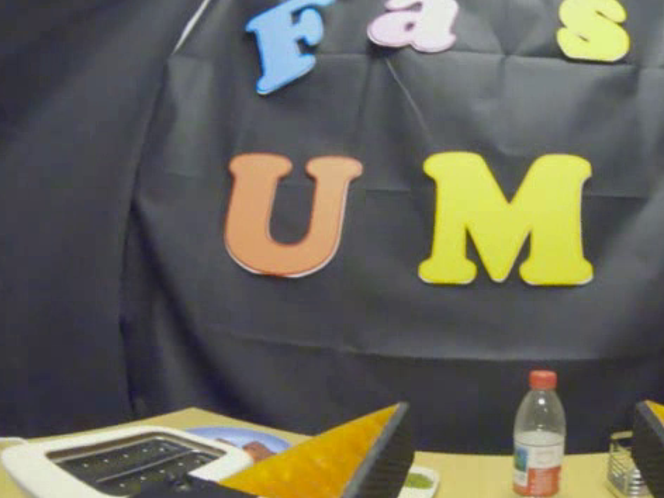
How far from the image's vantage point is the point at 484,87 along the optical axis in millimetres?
949

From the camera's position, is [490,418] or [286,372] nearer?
[490,418]

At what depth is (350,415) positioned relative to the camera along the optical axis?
2.960 feet

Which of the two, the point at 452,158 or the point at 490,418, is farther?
the point at 452,158

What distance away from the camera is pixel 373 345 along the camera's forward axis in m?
0.915

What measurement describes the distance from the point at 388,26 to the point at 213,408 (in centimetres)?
114.8

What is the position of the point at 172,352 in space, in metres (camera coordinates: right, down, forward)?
(-0.420, 0.281, 1.033)

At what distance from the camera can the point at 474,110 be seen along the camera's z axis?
0.945 metres

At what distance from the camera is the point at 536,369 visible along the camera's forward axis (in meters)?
0.807

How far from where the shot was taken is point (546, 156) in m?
0.879

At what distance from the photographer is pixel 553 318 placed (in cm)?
81.8

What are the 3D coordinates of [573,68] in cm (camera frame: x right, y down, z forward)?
(54.4, -50.4, 88.9)

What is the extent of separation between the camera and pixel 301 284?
3.233 feet

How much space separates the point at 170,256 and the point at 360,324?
1.599 feet

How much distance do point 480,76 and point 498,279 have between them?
0.546m

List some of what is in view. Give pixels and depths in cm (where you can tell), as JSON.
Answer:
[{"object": "small white dish", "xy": [415, 487], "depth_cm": 55.6}, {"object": "small metal container", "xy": [625, 470]}, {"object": "toaster", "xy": [114, 470]}, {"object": "clear bottle", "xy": [540, 443]}]

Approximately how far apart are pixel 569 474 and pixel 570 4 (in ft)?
4.064

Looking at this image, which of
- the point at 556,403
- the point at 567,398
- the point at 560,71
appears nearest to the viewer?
the point at 556,403
